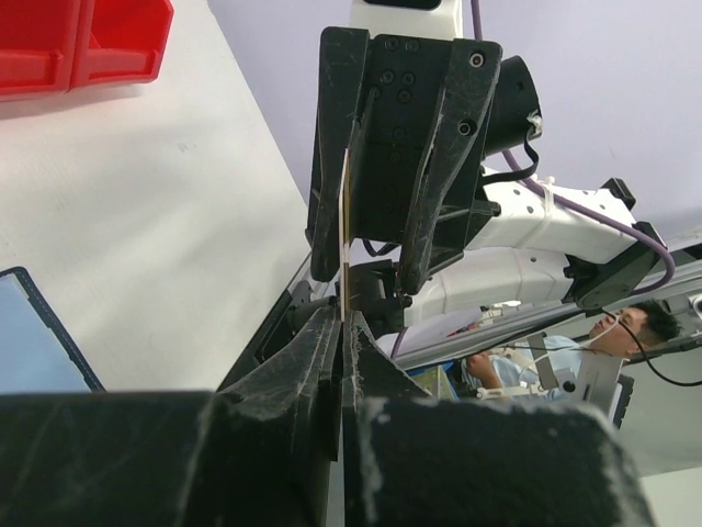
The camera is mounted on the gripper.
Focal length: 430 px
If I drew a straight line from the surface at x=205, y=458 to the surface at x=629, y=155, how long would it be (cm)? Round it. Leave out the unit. 87
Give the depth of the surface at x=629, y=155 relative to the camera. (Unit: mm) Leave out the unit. 729
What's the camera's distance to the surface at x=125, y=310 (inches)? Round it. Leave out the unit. 12
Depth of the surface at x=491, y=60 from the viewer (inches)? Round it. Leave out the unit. 7
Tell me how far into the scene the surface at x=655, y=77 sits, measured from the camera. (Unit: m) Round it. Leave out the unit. 0.67
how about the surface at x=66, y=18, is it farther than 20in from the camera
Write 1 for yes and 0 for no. 0
